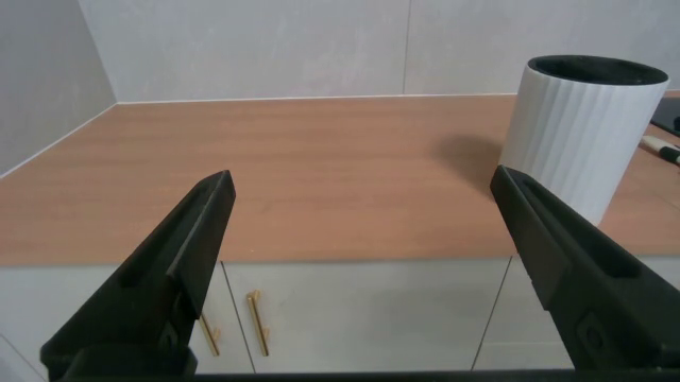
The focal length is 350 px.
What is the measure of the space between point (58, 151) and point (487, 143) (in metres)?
0.87

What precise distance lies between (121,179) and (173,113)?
1.064 ft

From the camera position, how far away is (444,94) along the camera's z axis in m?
0.96

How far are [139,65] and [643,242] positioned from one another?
3.567 ft

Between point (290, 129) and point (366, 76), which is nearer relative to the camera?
point (290, 129)

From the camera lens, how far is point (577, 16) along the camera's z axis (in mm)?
862

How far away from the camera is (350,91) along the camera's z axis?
37.21 inches

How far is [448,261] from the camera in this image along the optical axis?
1.559ft

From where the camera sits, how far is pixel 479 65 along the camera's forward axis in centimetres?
91.8

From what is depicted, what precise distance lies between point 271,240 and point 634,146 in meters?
0.47

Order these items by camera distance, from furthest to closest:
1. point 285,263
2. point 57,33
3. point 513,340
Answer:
point 57,33, point 513,340, point 285,263

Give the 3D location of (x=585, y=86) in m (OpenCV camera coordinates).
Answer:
(0.275, -0.122, 0.378)

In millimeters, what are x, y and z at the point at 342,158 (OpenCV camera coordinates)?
(8, -71, 649)

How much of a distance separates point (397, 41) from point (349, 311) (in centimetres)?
67.8

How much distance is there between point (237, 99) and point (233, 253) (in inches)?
24.15

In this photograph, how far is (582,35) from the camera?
0.89 m

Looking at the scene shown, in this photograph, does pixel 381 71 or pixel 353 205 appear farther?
pixel 381 71

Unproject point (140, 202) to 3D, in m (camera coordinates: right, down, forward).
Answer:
(-0.312, 0.009, 0.544)

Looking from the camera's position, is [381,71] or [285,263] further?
[381,71]

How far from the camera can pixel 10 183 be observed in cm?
59.9

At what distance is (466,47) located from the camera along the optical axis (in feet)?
2.92

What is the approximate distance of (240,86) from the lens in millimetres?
922

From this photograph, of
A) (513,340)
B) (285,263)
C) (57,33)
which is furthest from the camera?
(57,33)
